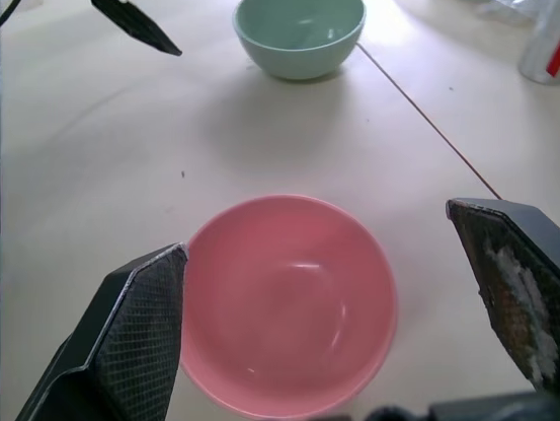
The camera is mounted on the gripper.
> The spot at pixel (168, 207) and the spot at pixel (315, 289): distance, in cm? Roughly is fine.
15cm.
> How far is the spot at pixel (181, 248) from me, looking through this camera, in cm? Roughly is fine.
10cm.
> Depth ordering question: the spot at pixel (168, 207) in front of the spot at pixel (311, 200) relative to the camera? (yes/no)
No.
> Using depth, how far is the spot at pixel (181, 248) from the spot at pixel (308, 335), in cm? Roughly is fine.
18cm.
